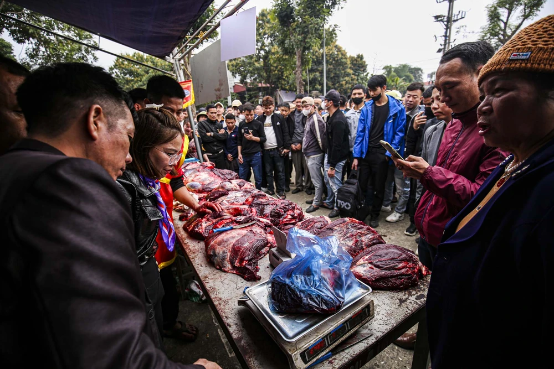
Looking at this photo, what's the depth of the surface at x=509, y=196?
0.82 meters
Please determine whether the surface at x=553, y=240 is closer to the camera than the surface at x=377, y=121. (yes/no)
yes
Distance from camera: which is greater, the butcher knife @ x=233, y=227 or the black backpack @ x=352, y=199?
the black backpack
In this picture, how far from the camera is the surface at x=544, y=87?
0.79 meters
